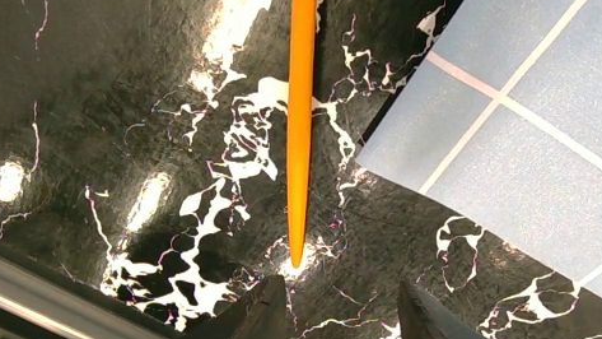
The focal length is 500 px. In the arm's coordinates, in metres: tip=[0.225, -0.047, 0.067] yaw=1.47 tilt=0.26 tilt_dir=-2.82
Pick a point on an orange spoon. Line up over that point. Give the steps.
Orange spoon: pixel (302, 57)
Going straight down, the gripper lands at: (360, 188)
Error right in the picture ≈ -0.019 m
Error up in the picture ≈ 0.053 m
Picture right, in the arm's axes = (cos(yaw), sin(yaw)) = (cos(1.47), sin(1.47)) = (0.101, 0.995)
Picture up, in the arm's axes = (-sin(yaw), cos(yaw)) = (-0.995, 0.101)
Move = error right × picture right + error up × picture up = -0.019 × (0.101, 0.995) + 0.053 × (-0.995, 0.101) = (-0.055, -0.014) m
Target = tip + move = (0.225, -0.047) + (-0.055, -0.014) = (0.170, -0.061) m
Length of the move = √((-0.055)² + (-0.014)²) = 0.057 m
Lined up to begin with (within 0.02 m)? 0.057 ≥ 0.02, so no
